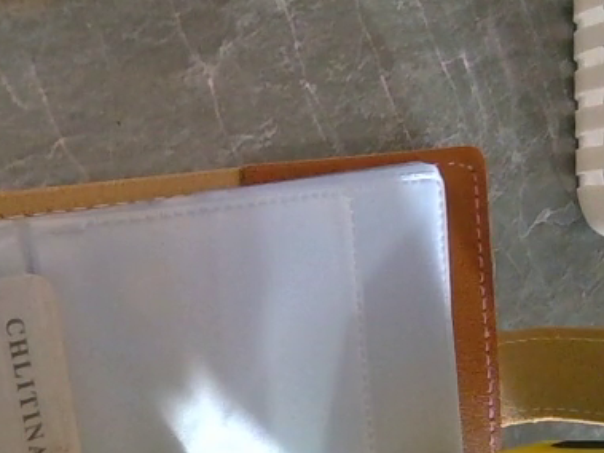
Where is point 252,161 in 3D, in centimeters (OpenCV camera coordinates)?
(-0.9, -1.1, 10.8)

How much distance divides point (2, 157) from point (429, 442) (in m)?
0.090

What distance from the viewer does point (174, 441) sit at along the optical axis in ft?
0.278

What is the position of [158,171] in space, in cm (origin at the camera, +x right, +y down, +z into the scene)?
(-2.2, -0.8, 9.6)

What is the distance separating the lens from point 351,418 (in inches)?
4.16

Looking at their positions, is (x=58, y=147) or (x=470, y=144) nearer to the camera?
(x=58, y=147)

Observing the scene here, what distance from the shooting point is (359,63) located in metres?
0.125

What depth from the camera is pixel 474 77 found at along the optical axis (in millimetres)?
148

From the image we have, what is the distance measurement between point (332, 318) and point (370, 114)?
1.72 inches

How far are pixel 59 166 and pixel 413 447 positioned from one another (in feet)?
0.260

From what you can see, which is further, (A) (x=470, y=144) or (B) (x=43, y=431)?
(A) (x=470, y=144)

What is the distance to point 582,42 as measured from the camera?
0.562ft

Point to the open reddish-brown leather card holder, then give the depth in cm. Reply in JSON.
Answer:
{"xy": [470, 305], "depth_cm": 13.2}

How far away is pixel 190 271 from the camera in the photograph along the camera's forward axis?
88 mm

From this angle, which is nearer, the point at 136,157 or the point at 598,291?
the point at 136,157

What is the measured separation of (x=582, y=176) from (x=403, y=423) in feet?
0.300

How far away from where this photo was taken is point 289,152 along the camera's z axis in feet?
0.371

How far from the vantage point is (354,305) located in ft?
0.353
